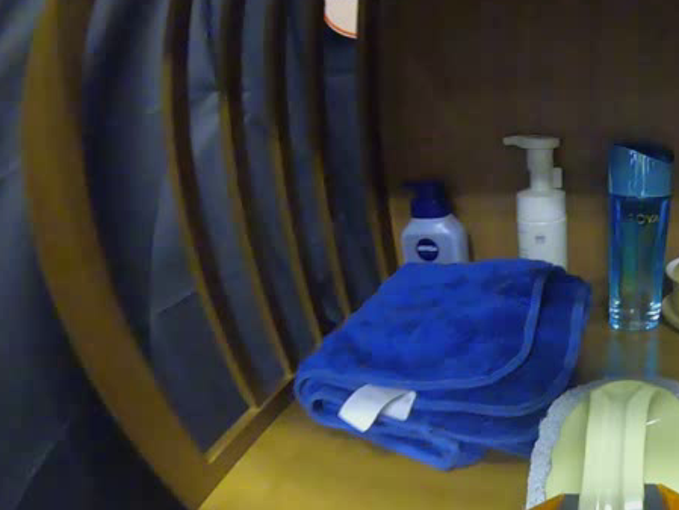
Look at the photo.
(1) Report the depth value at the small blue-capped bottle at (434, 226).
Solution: Approx. 0.46 meters.
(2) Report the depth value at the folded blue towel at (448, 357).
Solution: Approx. 0.29 meters.
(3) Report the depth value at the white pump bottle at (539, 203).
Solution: Approx. 0.39 meters.
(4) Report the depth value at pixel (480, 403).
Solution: Approx. 0.26 meters.
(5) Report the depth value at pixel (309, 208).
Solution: Approx. 0.42 meters.
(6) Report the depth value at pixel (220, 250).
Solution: Approx. 0.34 meters.
